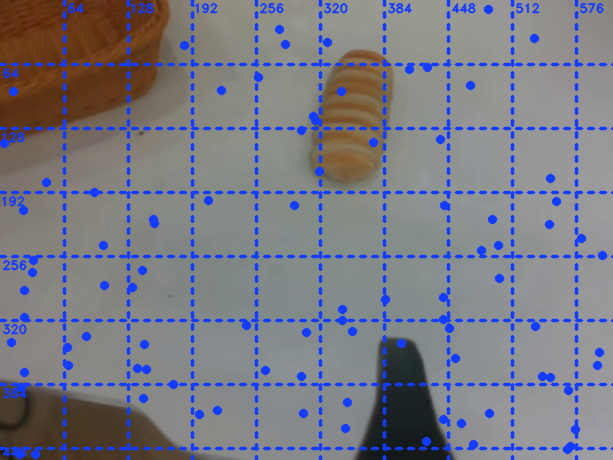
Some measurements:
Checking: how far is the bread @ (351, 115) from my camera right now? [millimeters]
502mm

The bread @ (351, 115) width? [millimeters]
62mm

